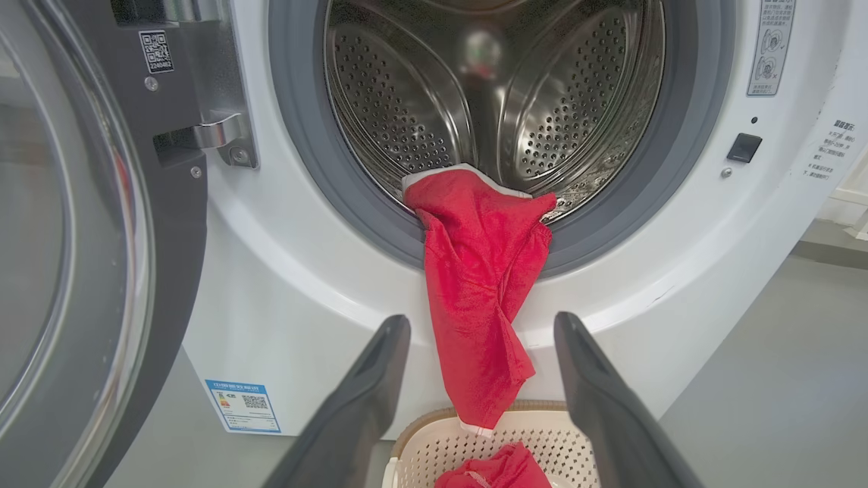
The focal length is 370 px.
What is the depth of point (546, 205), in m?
0.351
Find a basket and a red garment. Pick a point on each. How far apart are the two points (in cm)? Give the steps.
Basket: pixel (435, 448), depth ≈ 42.9 cm
Red garment: pixel (489, 237), depth ≈ 33.8 cm
Difference across the image ≈ 24.6 cm
Depth difference = 42.9 - 33.8 = 9.1 cm
Distance = √(difference across the image² + depth difference²) = √(24.6² + 9.1²) = 26.2 cm
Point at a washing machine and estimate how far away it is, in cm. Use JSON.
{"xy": [219, 123], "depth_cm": 24.0}
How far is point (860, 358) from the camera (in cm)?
78.4
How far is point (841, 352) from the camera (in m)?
0.797
